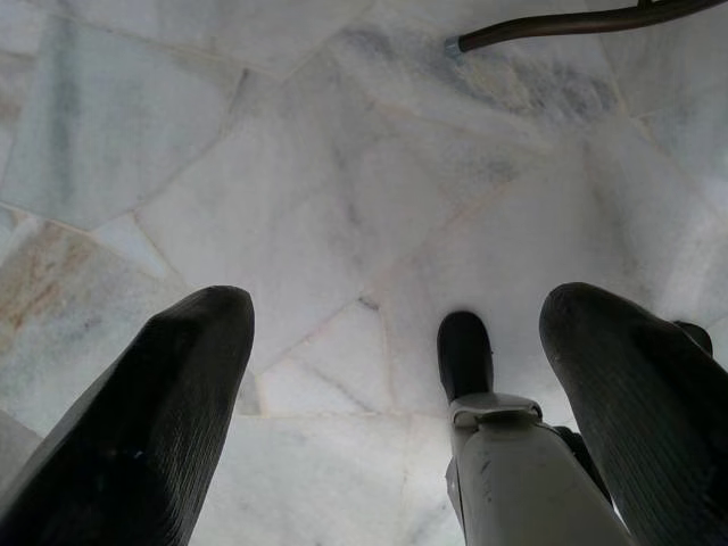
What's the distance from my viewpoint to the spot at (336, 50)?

26.0 inches

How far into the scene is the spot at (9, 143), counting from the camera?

28.1 inches

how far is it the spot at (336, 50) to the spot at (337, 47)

0.2 inches

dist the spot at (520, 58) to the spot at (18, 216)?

30.8 inches

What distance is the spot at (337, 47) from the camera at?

26.0 inches

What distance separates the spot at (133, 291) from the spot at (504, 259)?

21.3 inches

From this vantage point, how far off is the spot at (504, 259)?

25.0 inches

